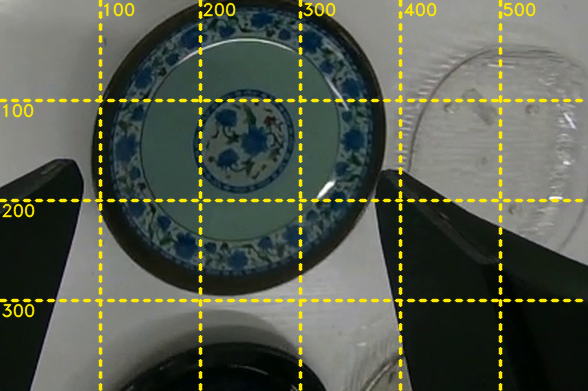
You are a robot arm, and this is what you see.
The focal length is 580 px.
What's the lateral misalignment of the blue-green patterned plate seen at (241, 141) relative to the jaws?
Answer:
Right 0.002 metres
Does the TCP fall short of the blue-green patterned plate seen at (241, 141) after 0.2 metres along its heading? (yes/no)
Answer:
No
